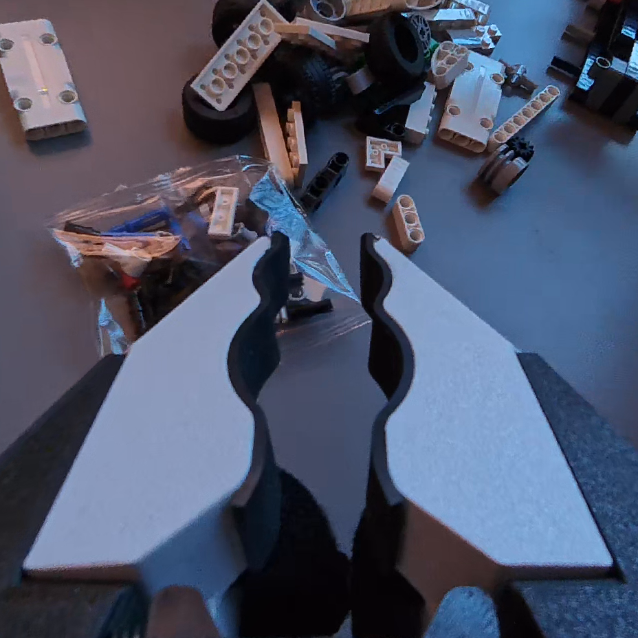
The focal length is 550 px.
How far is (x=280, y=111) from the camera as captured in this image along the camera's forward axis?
242 millimetres

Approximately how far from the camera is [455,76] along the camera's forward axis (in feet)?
0.859

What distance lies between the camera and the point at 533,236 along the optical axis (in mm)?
244

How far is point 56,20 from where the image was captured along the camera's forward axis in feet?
0.797

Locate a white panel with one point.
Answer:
(40, 78)

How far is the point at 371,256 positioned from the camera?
0.412 feet

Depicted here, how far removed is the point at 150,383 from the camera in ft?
0.296
